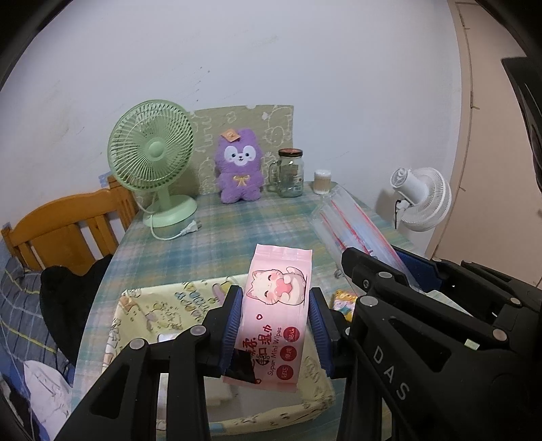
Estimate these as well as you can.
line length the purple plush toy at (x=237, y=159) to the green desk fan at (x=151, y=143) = 26 cm
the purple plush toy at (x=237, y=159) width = 12 cm
